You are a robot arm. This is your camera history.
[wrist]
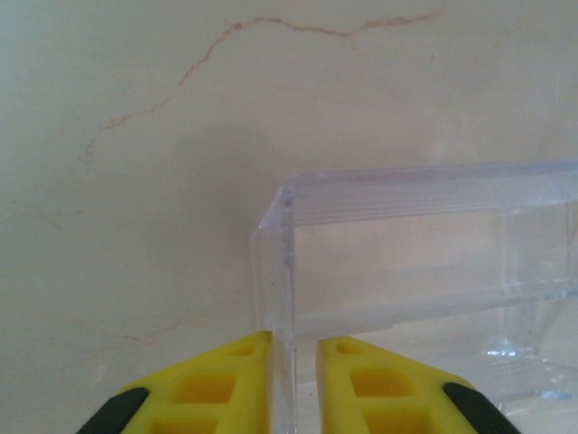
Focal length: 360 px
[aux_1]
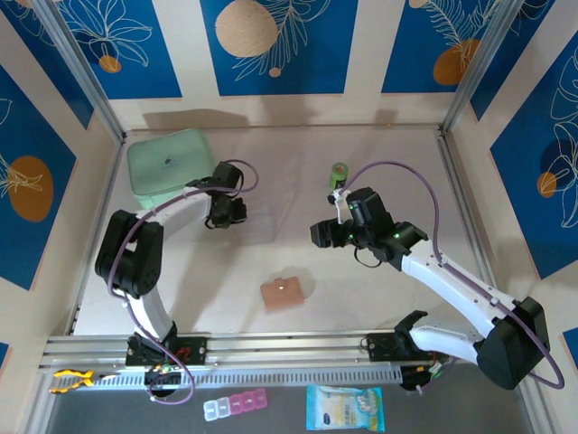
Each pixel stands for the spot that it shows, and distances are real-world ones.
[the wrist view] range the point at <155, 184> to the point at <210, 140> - 2 cm
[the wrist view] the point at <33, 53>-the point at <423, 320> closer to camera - the point at <33, 53>
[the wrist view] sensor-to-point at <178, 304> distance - 13 cm
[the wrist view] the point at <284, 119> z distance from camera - 12 cm
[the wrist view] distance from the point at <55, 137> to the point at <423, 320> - 15 cm
